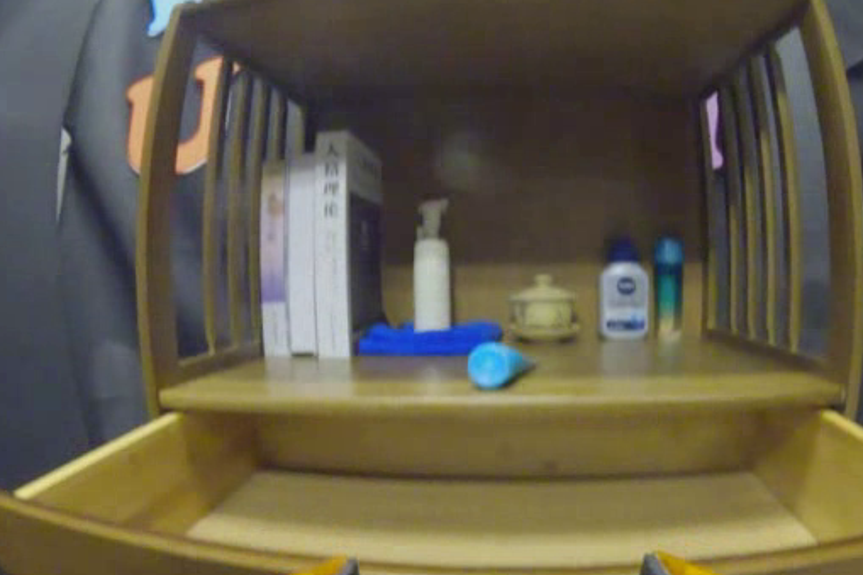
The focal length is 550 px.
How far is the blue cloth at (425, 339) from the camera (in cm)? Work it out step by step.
Physical size: about 15.0 cm
Edge pixels: (360, 341), (500, 337)
Size in the image = sqrt((500 - 360)^2 + (341 - 337)^2) = 140 px
Distance from the camera = focal length * physical size / size in the image = 550 * 15.0 / 140 = 58.9 cm
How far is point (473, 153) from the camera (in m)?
0.673
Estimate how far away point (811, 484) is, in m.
0.366
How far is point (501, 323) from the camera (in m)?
0.706
